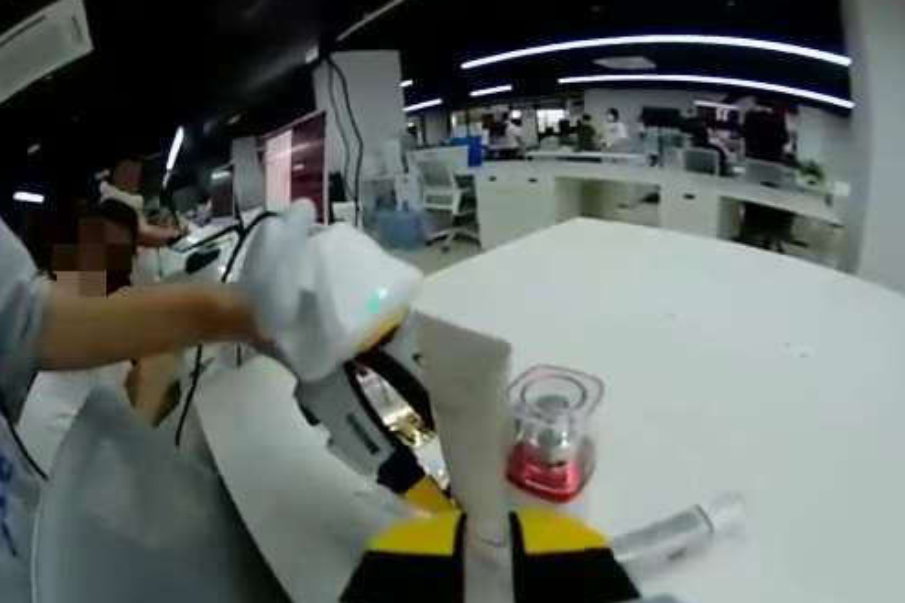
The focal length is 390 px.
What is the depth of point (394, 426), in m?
0.393
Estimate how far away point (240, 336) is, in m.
0.211
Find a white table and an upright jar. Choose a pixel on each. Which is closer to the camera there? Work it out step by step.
White table: at (790, 380), depth ≈ 38.1 cm
Upright jar: at (552, 435), depth ≈ 16.0 cm
Depths: 16.0 < 38.1
Closer to the camera: upright jar
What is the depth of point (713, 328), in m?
0.509
